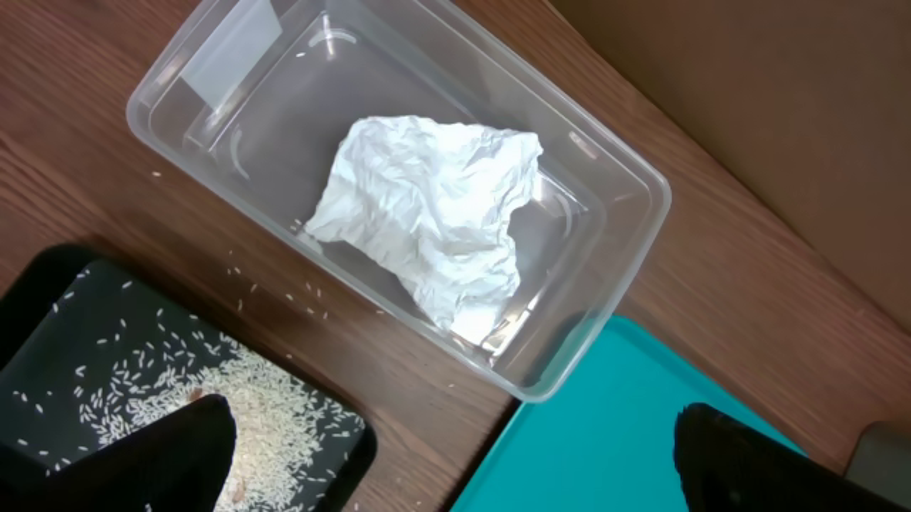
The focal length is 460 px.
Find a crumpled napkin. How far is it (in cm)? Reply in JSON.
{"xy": [433, 199], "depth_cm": 35.0}
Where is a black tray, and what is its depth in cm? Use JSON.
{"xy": [41, 297], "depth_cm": 33.1}
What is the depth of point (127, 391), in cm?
34.3
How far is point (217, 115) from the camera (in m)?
0.346
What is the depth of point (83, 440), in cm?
33.7
